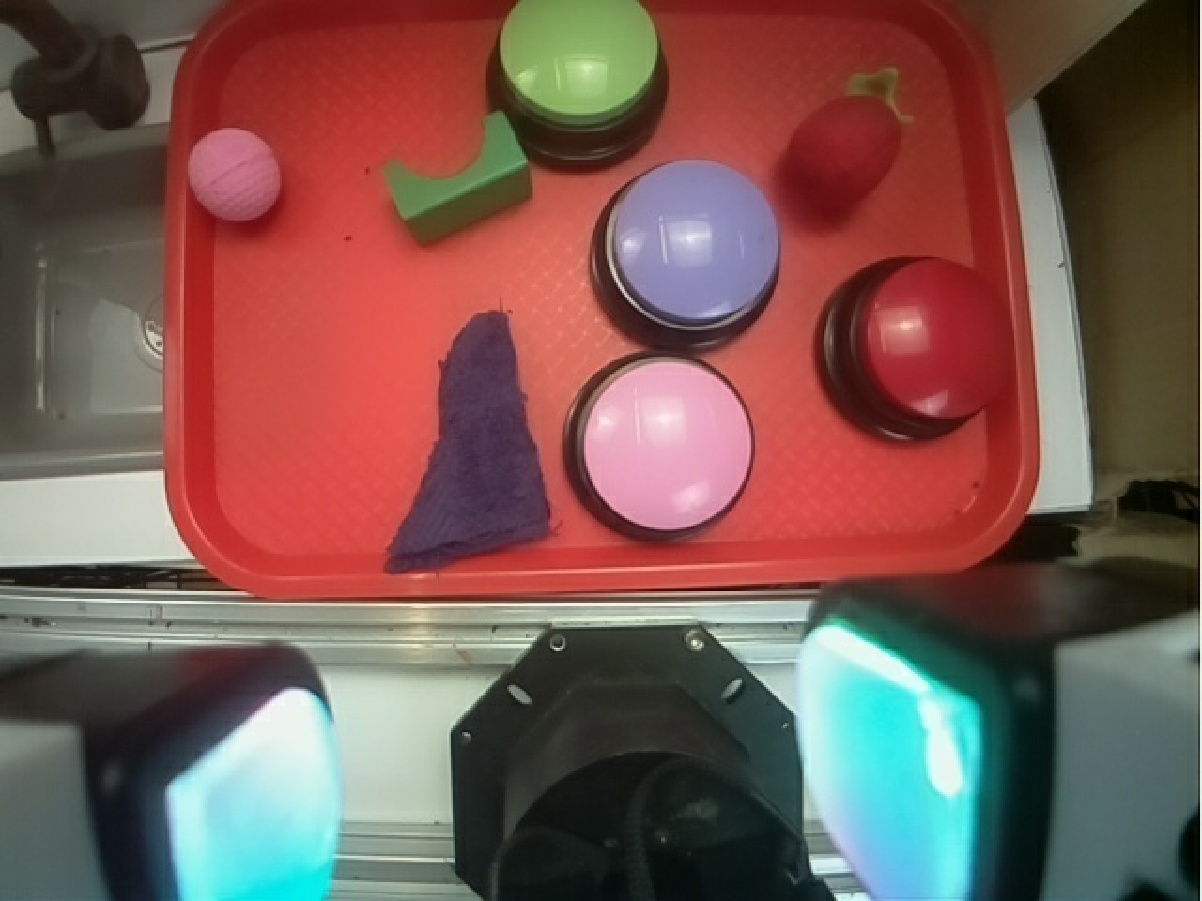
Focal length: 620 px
Give the depth of the small fuzzy red fruit toy located at column 838, row 151 relative to the camera. Use a full sentence.
From the viewpoint of this photo, the small fuzzy red fruit toy located at column 838, row 151 is 0.257 m away.
Please work out how wide the small fuzzy red fruit toy located at column 838, row 151 is. Use a full sentence.
The estimated width of the small fuzzy red fruit toy located at column 838, row 151 is 0.056 m.
What is the true 3D distance from the red tray located at column 320, row 412 to the red button located at column 921, row 344? Use a full sentence.
distance from the red tray located at column 320, row 412 to the red button located at column 921, row 344 is roughly 0.275 m
